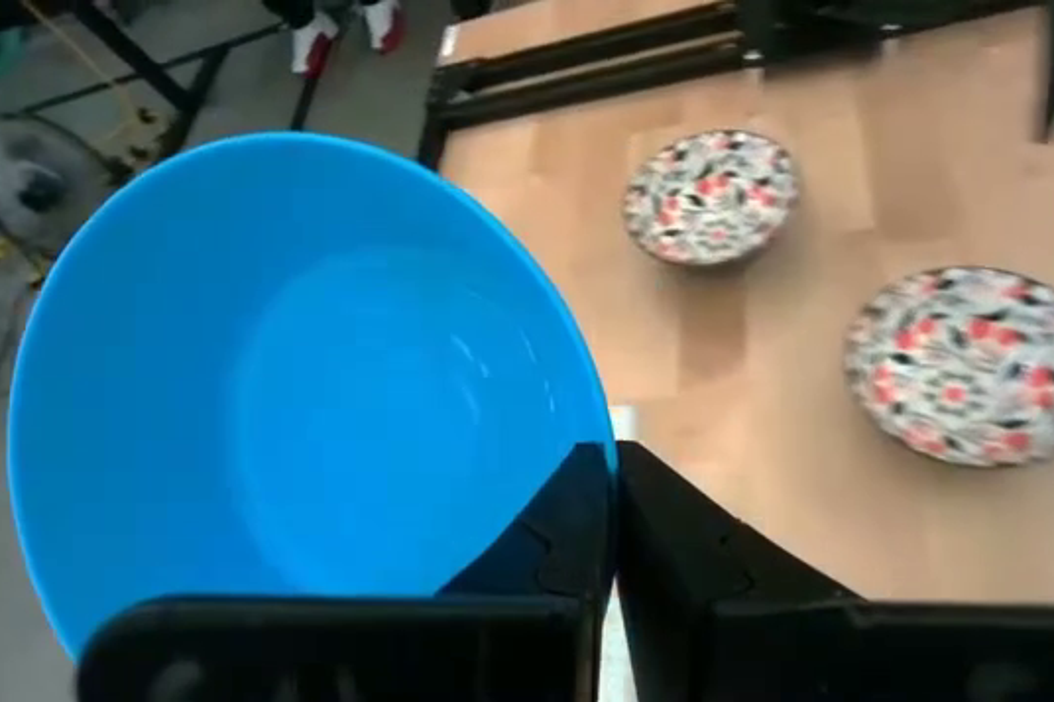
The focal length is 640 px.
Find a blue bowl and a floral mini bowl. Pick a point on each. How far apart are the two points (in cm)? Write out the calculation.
Blue bowl: pixel (305, 394), depth ~ 15.0 cm
Floral mini bowl: pixel (974, 347), depth ~ 38.0 cm
Difference across the image ~ 31.3 cm
Depth difference = 38.0 - 15.0 = 23.0 cm
Distance = sqrt(difference across the image**2 + depth difference**2) = sqrt(31.3**2 + 23.0**2) = 38.8 cm
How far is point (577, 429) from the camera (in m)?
0.12
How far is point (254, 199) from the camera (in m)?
0.12
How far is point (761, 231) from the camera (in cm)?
46.5
